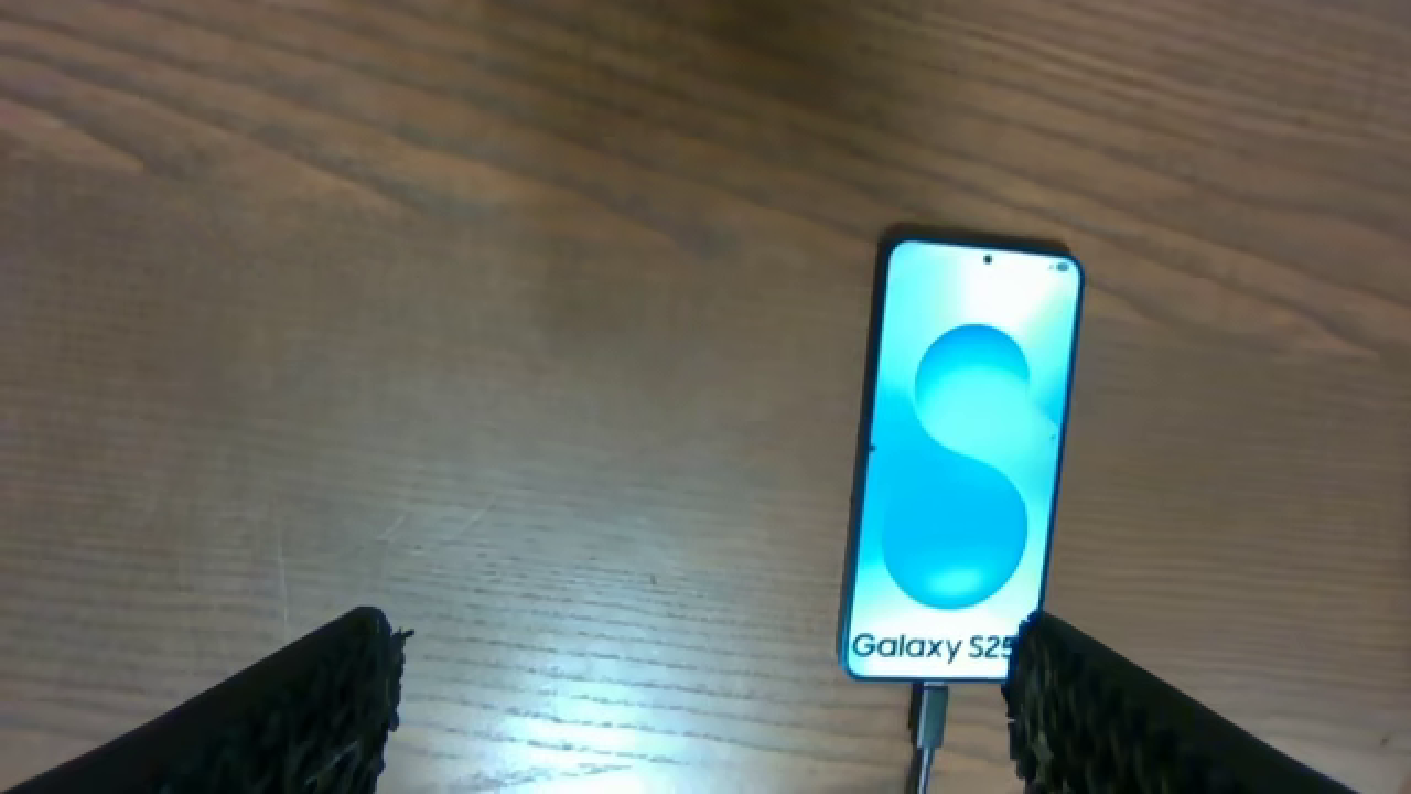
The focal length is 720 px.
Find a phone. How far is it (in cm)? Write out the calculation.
Pixel: (977, 294)
Edges: (938, 679), (983, 236)
Size in the image = sqrt((983 - 938)^2 + (679 - 236)^2) = 445 px
Actual size: about 16.0 cm
Depth = focal length * actual size / size in the image = 720 * 16.0 / 445 = 25.9 cm
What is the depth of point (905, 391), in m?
0.25
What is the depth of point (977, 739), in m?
0.28
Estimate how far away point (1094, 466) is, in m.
0.27
